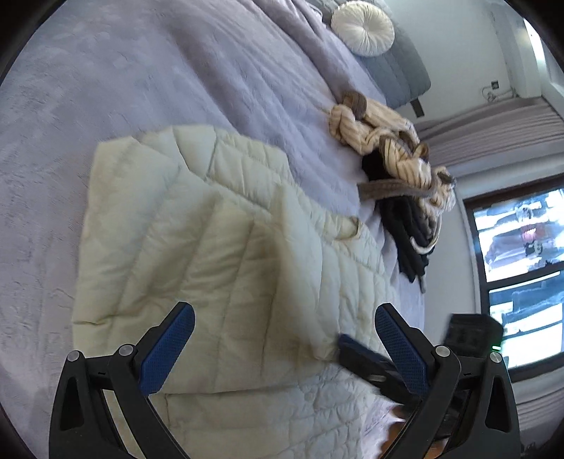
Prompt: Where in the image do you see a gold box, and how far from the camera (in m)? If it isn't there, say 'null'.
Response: null

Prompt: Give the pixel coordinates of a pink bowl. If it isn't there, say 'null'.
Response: null

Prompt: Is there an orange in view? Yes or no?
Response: No

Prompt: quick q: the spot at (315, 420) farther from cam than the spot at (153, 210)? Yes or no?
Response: Yes

